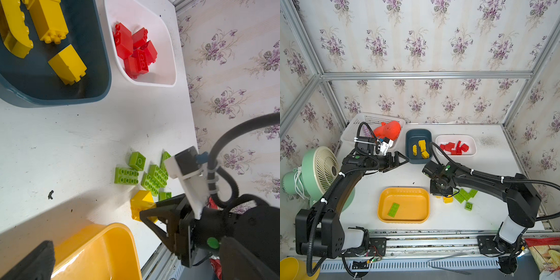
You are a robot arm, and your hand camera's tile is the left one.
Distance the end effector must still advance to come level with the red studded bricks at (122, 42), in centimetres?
35.6
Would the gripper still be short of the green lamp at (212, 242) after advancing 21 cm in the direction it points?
no
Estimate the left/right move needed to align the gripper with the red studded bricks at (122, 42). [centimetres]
left 3.5
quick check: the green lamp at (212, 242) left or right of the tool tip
right
